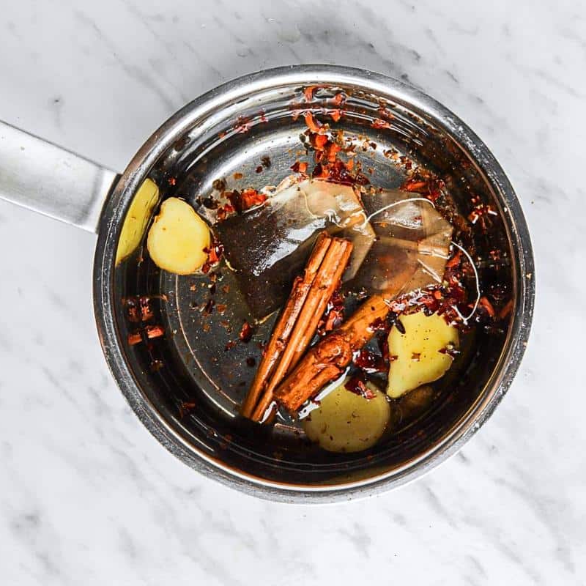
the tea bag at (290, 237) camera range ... 361 millimetres
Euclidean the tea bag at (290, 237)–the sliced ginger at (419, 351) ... 69 millimetres
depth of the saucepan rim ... 323 millimetres
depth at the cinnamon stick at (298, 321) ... 356 millimetres
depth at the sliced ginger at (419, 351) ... 355 millimetres
